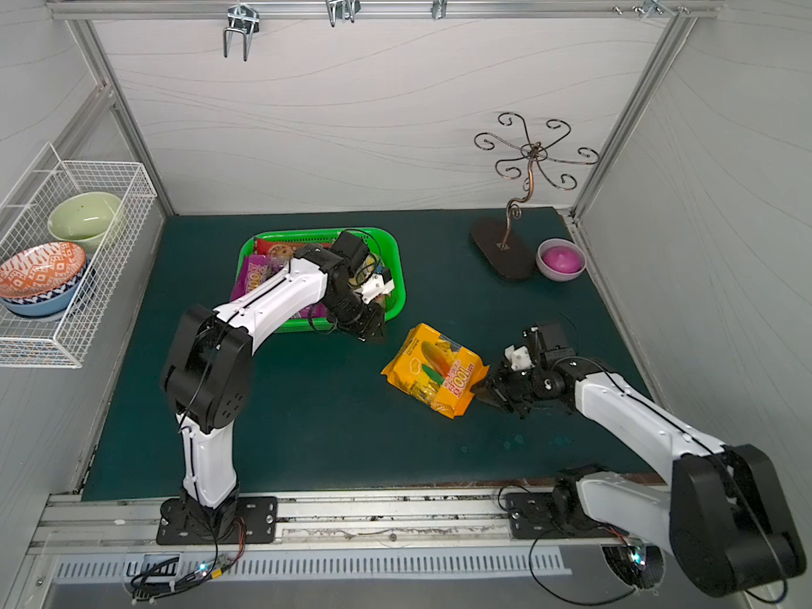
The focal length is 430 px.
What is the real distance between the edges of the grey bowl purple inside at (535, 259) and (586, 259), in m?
0.12
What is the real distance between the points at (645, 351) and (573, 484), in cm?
50.7
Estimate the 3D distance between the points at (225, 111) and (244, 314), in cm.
66.1
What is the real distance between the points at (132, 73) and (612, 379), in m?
1.08
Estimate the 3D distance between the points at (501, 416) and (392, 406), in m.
0.22
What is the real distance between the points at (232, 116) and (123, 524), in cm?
86.1
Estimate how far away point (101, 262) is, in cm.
64.9
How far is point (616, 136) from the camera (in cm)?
106.3
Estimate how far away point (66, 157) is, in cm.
78.6
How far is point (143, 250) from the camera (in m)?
1.13
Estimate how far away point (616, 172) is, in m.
1.12
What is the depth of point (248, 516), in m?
0.75
